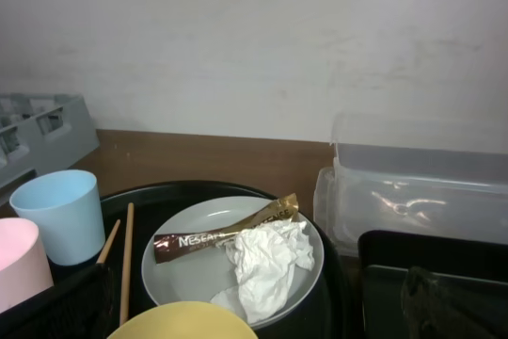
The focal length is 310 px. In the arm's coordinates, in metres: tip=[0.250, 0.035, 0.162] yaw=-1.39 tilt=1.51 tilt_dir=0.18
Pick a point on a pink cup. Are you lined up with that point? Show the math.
Pink cup: pixel (5, 274)
Going straight down, the gripper lands: below the image
Gap right in the image ≈ -0.184 m
Gap up in the image ≈ 0.090 m
Image right, in the arm's axes = (cos(yaw), sin(yaw)) = (cos(-1.39), sin(-1.39)) = (0.180, -0.984)
Image up, in the arm's axes = (-sin(yaw), cos(yaw)) = (0.984, 0.180)
Move = gap right * image right + gap up * image up = -0.184 * (0.180, -0.984) + 0.090 * (0.984, 0.180) = (0.055, 0.197) m
New position = tip + move = (0.250, 0.035) + (0.055, 0.197) = (0.305, 0.232) m
Distance to move = sqrt(0.055^2 + 0.197^2) = 0.205 m
Lined up (within 0.02 m)? 0.205 >= 0.02, so no
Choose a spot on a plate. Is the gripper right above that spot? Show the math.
Plate: pixel (186, 279)
Going straight down, the gripper lands: below the image
Gap right in the image ≈ -0.076 m
Gap up in the image ≈ 0.154 m
Image right, in the arm's axes = (cos(yaw), sin(yaw)) = (cos(-1.39), sin(-1.39)) = (0.180, -0.984)
Image up, in the arm's axes = (-sin(yaw), cos(yaw)) = (0.984, 0.180)
Move = gap right * image right + gap up * image up = -0.076 * (0.180, -0.984) + 0.154 * (0.984, 0.180) = (0.138, 0.103) m
New position = tip + move = (0.250, 0.035) + (0.138, 0.103) = (0.388, 0.138) m
Distance to move = sqrt(0.138^2 + 0.103^2) = 0.172 m
Lined up (within 0.02 m)? 0.172 >= 0.02, so no
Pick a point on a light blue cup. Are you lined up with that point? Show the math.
Light blue cup: pixel (71, 215)
Going straight down, the gripper lands: below the image
Gap right in the image ≈ -0.183 m
Gap up in the image ≈ 0.173 m
Image right, in the arm's axes = (cos(yaw), sin(yaw)) = (cos(-1.39), sin(-1.39)) = (0.180, -0.984)
Image up, in the arm's axes = (-sin(yaw), cos(yaw)) = (0.984, 0.180)
Move = gap right * image right + gap up * image up = -0.183 * (0.180, -0.984) + 0.173 * (0.984, 0.180) = (0.137, 0.211) m
New position = tip + move = (0.250, 0.035) + (0.137, 0.211) = (0.387, 0.246) m
Distance to move = sqrt(0.137^2 + 0.211^2) = 0.252 m
Lined up (within 0.02 m)? 0.252 >= 0.02, so no
